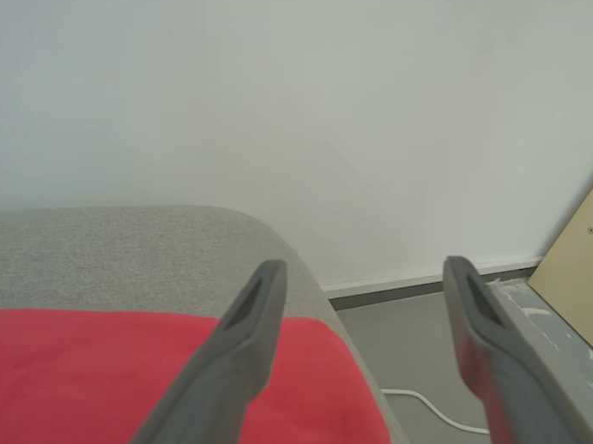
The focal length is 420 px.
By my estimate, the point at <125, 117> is 47 centimetres from the camera.
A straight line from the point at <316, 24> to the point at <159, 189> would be 25 centimetres long.
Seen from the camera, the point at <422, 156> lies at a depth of 58 centimetres.
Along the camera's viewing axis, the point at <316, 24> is 46 centimetres out.
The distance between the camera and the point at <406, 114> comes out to 54 centimetres.
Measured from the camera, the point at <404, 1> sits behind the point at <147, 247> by 11 centimetres.
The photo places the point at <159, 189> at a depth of 51 centimetres.
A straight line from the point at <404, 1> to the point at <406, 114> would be 13 centimetres long.
